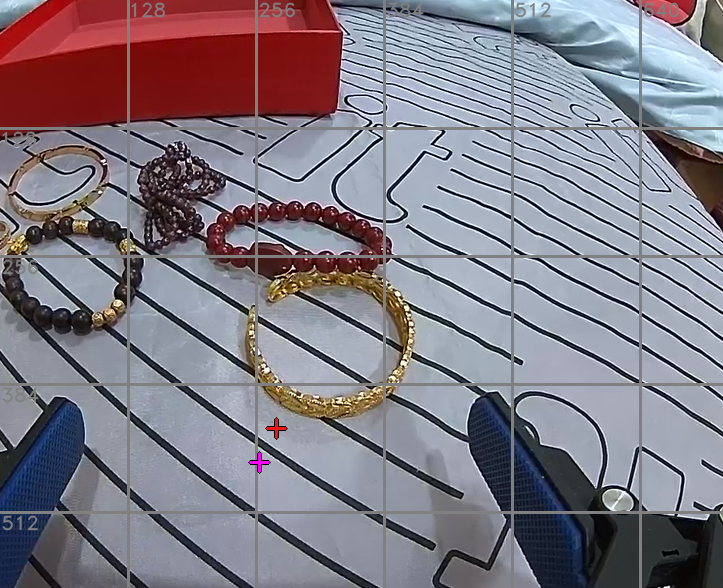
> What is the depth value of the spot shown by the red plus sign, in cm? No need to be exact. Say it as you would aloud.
fourteen centimetres
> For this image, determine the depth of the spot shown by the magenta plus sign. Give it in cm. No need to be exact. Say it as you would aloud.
thirteen centimetres
